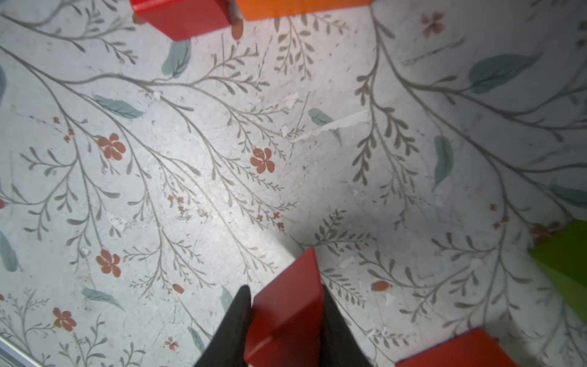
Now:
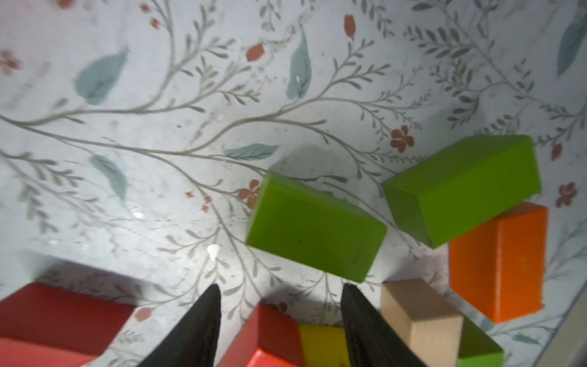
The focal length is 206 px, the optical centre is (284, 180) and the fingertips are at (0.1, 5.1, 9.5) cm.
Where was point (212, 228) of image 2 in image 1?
[489, 245]
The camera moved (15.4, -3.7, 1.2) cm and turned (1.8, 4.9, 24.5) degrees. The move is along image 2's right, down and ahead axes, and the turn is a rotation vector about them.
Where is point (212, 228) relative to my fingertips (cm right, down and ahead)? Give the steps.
Match in image 1: (489, 245)
Lens distortion: small
Corrected for the turn = (489, 245) rotated by (-1.8, -4.9, -24.5) degrees = (466, 166)
Parallax in x = 466 − 212 = 254 px
Pixels from centre = 466 − 284 = 182 px
Depth = (focal length × move right − pixels from centre × move ahead) / parallax = (206 × 15.4 − 182 × 1.2) / 254 = (3172.4 − 218.4) / 254 = 2954 / 254 = 11.6 cm
Right of the camera = (x − centre x) × depth / focal length = (212 − 284) × 11.6 / 206 = -4.1 cm
Down from the camera = (y − centre y) × depth / focal length = (228 − 180) × 11.6 / 206 = 2.7 cm
Offset = (right, down, depth) − fingertips = (-4.1, 2.7, 11.6) − (0.1, 5.1, 9.5) = (-4.2, -2.4, 2.1) cm
Between the fingers? no
